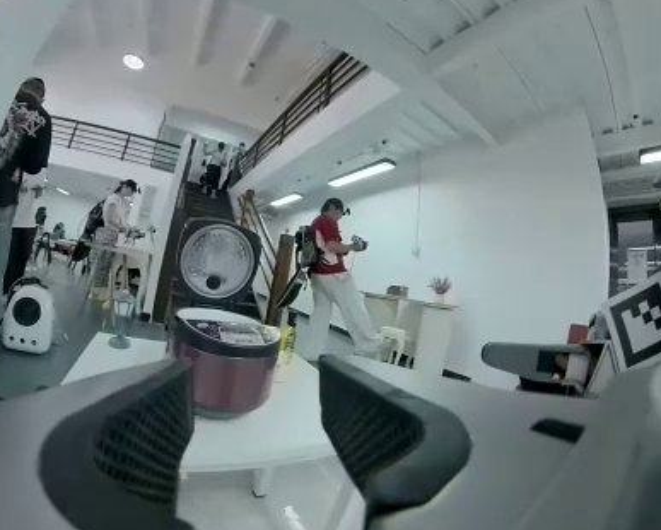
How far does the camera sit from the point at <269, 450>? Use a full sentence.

The range from the camera to the point at <269, 450> is 0.43 meters.

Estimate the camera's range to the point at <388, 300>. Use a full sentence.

Looking through the camera, the point at <388, 300> is about 2.97 meters away.

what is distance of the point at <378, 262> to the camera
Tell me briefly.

The scene depth at the point at <378, 262> is 3.56 meters.

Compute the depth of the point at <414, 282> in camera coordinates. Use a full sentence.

The distance between the lens and the point at <414, 282> is 3.08 meters.

